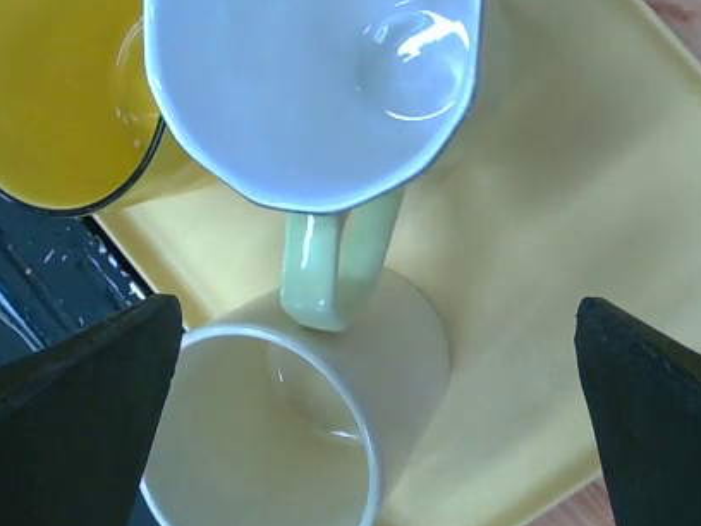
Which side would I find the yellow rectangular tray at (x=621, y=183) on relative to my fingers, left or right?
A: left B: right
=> B
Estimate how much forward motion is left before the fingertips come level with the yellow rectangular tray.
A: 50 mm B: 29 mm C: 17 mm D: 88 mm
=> D
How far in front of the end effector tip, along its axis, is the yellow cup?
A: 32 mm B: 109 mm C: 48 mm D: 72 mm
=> B
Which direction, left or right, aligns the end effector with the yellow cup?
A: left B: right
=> A
